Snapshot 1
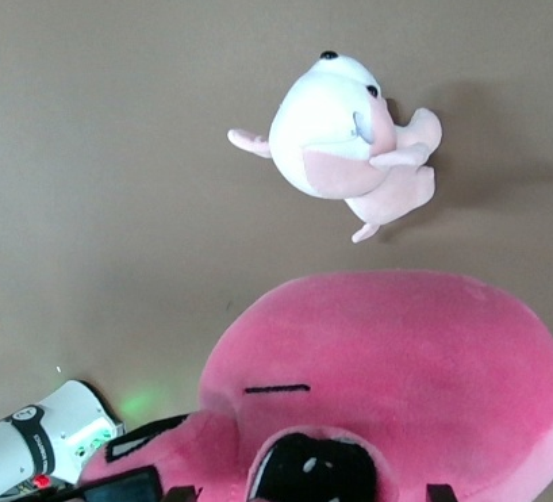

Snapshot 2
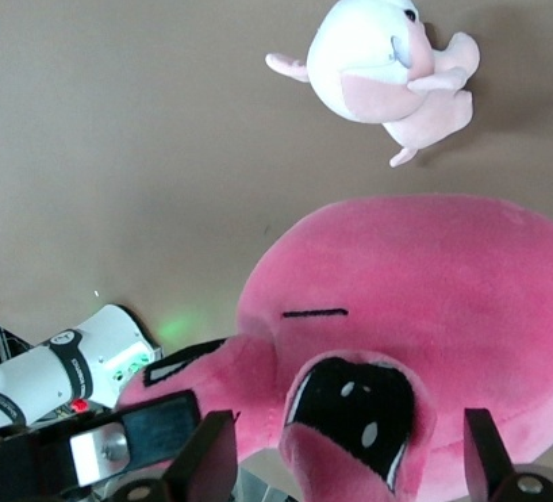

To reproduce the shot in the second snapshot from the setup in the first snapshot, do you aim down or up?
Down.
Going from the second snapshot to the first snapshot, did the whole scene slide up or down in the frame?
Down.
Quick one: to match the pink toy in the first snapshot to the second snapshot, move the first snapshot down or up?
Up.
